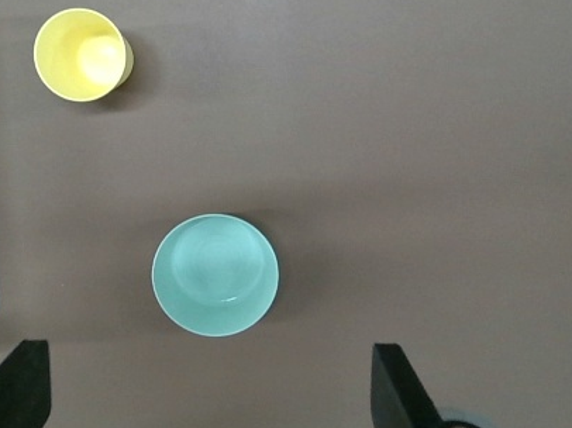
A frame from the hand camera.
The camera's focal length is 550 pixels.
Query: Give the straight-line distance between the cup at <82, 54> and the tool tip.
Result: 16.5 in
